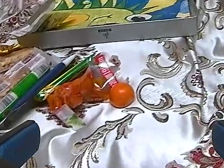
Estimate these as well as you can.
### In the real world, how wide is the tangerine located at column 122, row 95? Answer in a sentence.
Side to side, the width of the tangerine located at column 122, row 95 is about 3.3 centimeters.

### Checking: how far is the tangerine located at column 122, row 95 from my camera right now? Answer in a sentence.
The distance from the camera to the tangerine located at column 122, row 95 is 34.2 centimeters.

